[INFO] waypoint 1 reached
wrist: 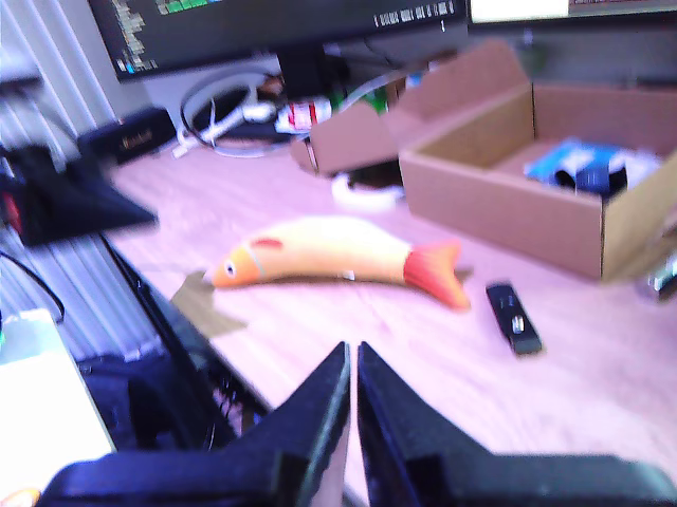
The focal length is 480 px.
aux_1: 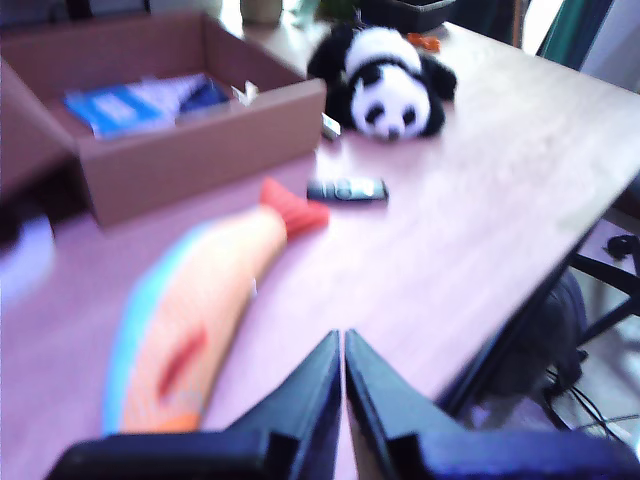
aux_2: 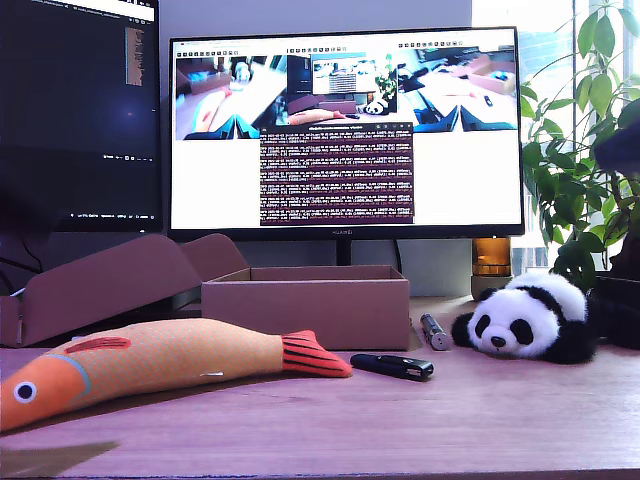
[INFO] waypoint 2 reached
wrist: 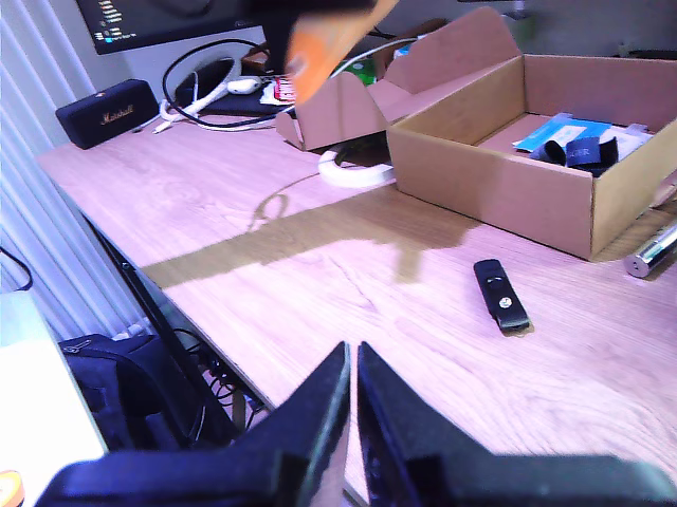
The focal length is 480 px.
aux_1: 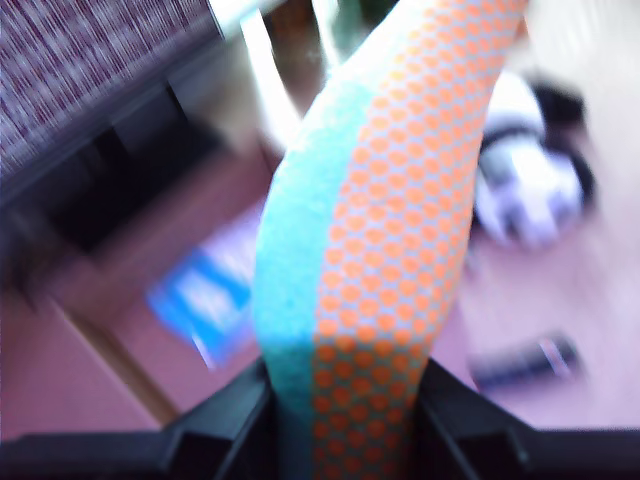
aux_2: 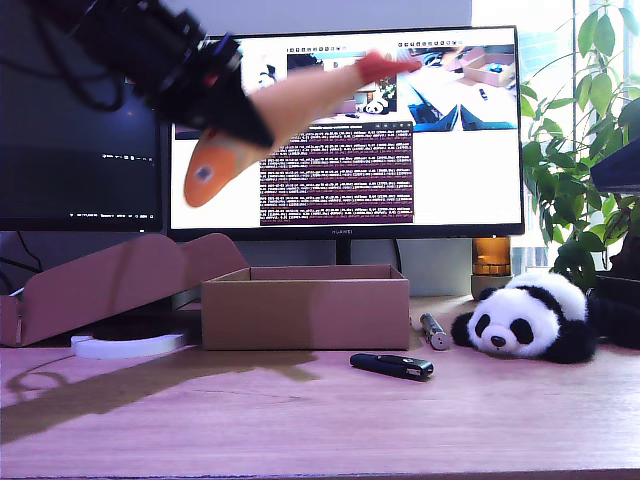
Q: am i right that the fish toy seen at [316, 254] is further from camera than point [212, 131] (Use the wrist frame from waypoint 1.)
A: no
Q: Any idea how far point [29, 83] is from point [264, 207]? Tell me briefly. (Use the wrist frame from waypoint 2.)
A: The estimated distance from point [264, 207] to point [29, 83] is 28.8 inches.
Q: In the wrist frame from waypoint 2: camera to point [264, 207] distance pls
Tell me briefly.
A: Seen from the camera, point [264, 207] lies at a depth of 21.0 inches.
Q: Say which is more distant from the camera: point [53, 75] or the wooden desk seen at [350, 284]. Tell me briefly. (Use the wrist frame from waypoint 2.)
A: For point [53, 75] versus the wooden desk seen at [350, 284], the deeper object is point [53, 75].
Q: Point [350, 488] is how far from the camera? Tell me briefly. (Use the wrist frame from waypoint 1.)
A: The z-distance from the camera to point [350, 488] is 10.5 inches.
